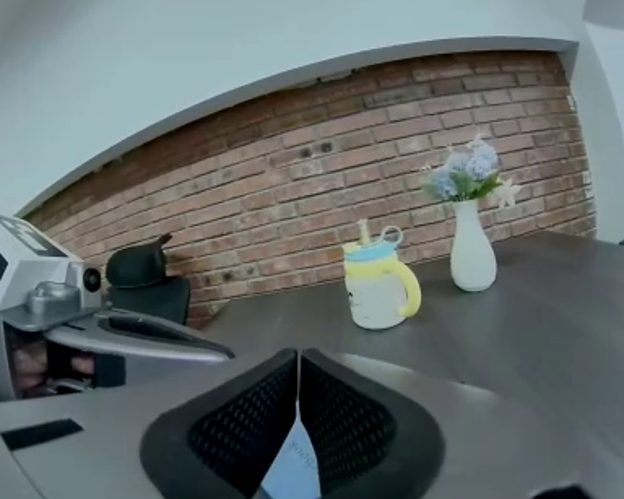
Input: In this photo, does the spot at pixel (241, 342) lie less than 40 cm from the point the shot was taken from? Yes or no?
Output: no
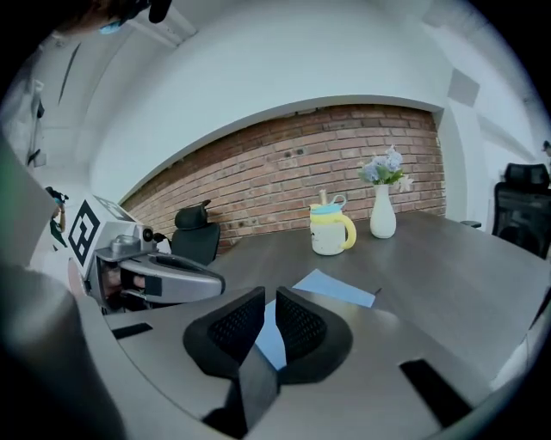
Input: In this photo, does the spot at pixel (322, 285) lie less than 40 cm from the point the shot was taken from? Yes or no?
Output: yes
